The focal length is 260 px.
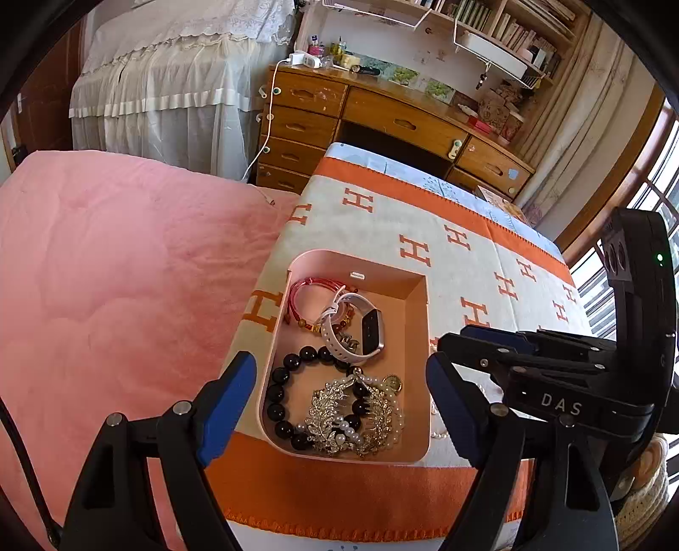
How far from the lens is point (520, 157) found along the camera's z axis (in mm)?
835

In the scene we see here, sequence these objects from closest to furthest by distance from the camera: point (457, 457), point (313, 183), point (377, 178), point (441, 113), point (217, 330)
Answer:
1. point (457, 457)
2. point (217, 330)
3. point (313, 183)
4. point (377, 178)
5. point (441, 113)

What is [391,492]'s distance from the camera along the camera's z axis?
170mm

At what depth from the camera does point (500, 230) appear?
459 mm

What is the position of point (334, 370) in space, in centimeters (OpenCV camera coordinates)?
(-0.3, 7.3, 22.3)

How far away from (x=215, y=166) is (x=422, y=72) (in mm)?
1181

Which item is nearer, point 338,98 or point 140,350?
point 140,350

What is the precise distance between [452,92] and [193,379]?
1.627 metres

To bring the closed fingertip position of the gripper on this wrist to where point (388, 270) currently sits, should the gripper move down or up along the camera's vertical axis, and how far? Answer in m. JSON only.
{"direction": "up", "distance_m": 0.052}

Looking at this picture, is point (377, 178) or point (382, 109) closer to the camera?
point (377, 178)

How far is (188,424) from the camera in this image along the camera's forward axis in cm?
6.3

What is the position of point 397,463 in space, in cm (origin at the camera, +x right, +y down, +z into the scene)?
(4.2, 12.3, 15.0)

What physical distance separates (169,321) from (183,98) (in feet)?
3.473

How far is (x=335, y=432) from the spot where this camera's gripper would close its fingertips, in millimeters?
90

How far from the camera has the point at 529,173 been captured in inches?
31.90

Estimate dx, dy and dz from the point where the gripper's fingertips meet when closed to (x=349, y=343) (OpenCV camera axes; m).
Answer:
(0.010, 0.015, 0.098)

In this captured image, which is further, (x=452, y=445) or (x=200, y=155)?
(x=200, y=155)

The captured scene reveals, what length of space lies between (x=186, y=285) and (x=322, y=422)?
1.062ft

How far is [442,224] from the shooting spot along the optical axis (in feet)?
1.324

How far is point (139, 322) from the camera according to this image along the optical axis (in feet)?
1.036

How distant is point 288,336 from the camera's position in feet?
0.761

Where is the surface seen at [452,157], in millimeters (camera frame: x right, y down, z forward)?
(461, -526, 886)

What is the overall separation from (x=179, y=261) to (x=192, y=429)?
41.3 centimetres

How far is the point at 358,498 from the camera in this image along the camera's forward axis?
6.40 inches

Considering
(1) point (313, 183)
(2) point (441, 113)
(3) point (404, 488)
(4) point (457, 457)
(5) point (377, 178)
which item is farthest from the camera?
(2) point (441, 113)

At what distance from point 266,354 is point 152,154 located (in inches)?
54.40

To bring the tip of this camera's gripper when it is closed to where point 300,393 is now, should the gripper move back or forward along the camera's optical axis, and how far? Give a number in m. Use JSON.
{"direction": "forward", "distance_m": 0.074}
